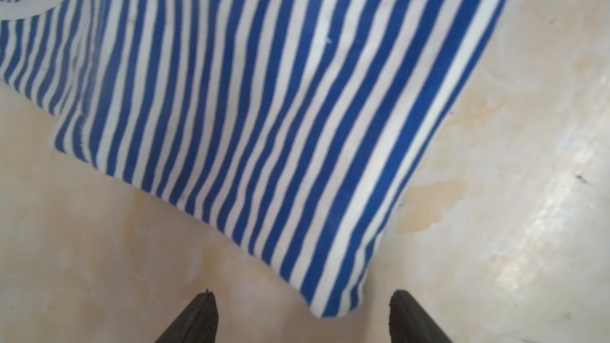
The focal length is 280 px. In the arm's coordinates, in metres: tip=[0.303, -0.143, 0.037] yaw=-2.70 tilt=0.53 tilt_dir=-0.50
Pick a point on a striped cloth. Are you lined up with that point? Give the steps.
Striped cloth: at (247, 59)
Spot straight below the gripper: (319, 275)
Error right in the picture ≈ -0.028 m
Error up in the picture ≈ 0.087 m
Picture right, in the arm's axes = (cos(yaw), sin(yaw)) = (cos(-2.70), sin(-2.70)) = (-0.904, -0.427)
Picture up, in the arm's axes = (-sin(yaw), cos(yaw)) = (0.427, -0.904)
Move = error right × picture right + error up × picture up = -0.028 × (-0.904, -0.427) + 0.087 × (0.427, -0.904) = (0.062, -0.067) m
New position = tip + move = (0.303, -0.143) + (0.062, -0.067) = (0.365, -0.210) m
Distance to move = √(0.062² + (-0.067)²) = 0.091 m
Lined up (within 0.02 m)? 0.091 ≥ 0.02, so no
